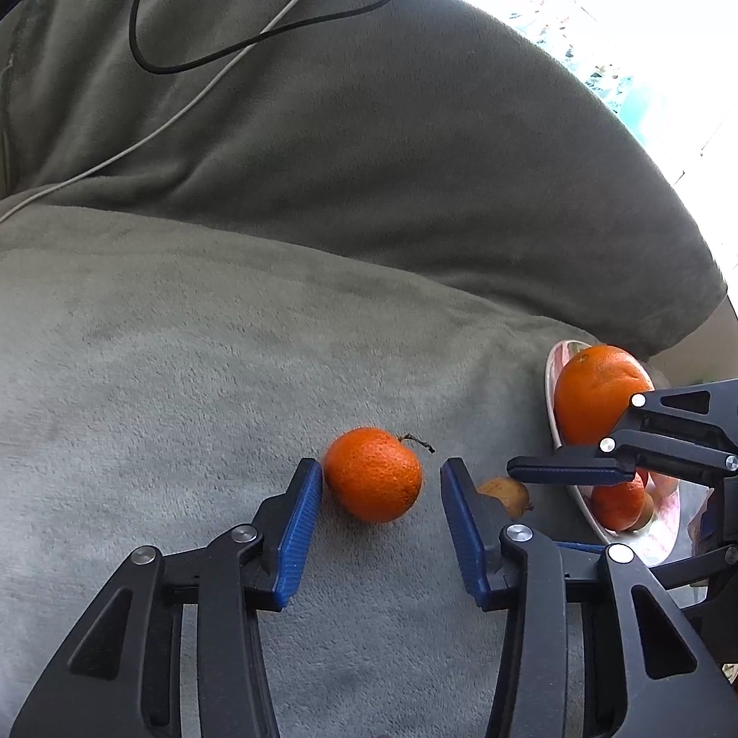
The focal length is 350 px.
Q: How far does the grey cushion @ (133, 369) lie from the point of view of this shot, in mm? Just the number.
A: 117
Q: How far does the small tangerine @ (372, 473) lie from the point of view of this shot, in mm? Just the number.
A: 113
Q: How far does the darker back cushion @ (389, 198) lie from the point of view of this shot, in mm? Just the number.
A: 220
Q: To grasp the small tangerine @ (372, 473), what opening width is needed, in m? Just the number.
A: 0.04
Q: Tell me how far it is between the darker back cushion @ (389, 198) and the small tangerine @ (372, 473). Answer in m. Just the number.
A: 0.19
